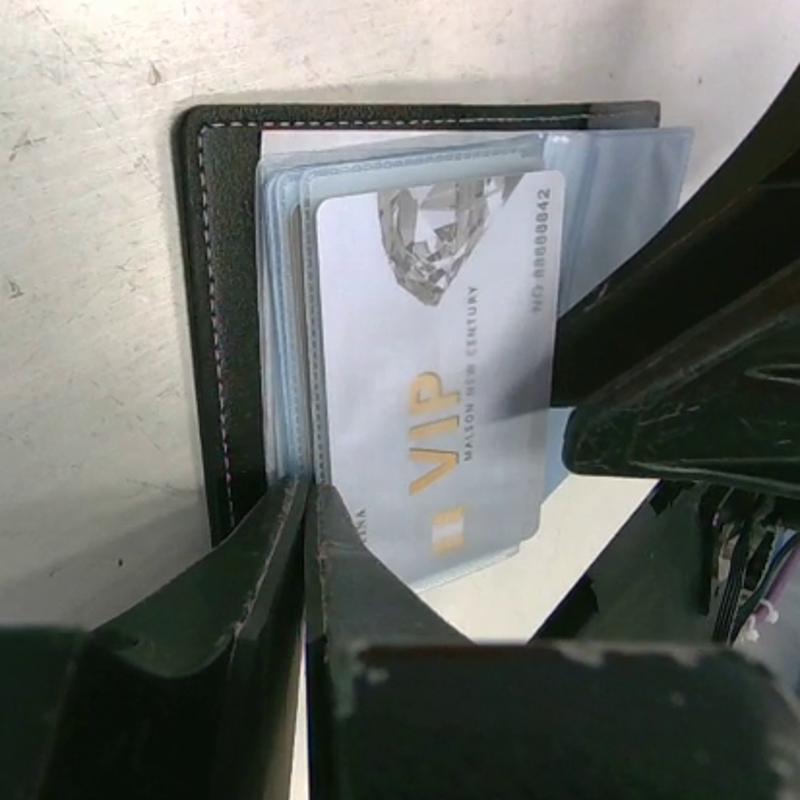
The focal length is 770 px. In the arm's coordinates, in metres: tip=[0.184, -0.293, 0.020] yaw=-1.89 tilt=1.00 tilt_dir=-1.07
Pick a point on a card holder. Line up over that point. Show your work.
Card holder: pixel (215, 138)
Where the gripper would land: (282, 489)
Offset right in the picture ≈ -0.018 m
Offset up in the picture ≈ 0.066 m
Picture right, in the arm's axes = (cos(yaw), sin(yaw)) = (cos(-1.89), sin(-1.89)) = (-0.314, -0.949)
Picture up, in the arm's axes = (-sin(yaw), cos(yaw)) = (0.949, -0.314)
Move = offset right · picture right + offset up · picture up = -0.018 · (-0.314, -0.949) + 0.066 · (0.949, -0.314) = (0.068, -0.004) m
New position = tip + move = (0.184, -0.293) + (0.068, -0.004) = (0.252, -0.297) m
Length of the move = √(0.068² + (-0.004)²) = 0.068 m
Lined up already (within 0.02 m)? 0.068 ≥ 0.02, so no
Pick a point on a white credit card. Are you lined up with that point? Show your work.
White credit card: pixel (436, 289)
Where the gripper would land: (282, 489)
Offset right in the picture ≈ 0.019 m
Offset up in the picture ≈ 0.040 m
Picture right, in the arm's axes = (cos(yaw), sin(yaw)) = (cos(-1.89), sin(-1.89)) = (-0.314, -0.949)
Picture up, in the arm's axes = (-sin(yaw), cos(yaw)) = (0.949, -0.314)
Move = offset right · picture right + offset up · picture up = 0.019 · (-0.314, -0.949) + 0.040 · (0.949, -0.314) = (0.032, -0.031) m
New position = tip + move = (0.184, -0.293) + (0.032, -0.031) = (0.216, -0.324) m
Length of the move = √(0.032² + (-0.031)²) = 0.045 m
Lined up (within 0.02 m)? 0.045 ≥ 0.02, so no
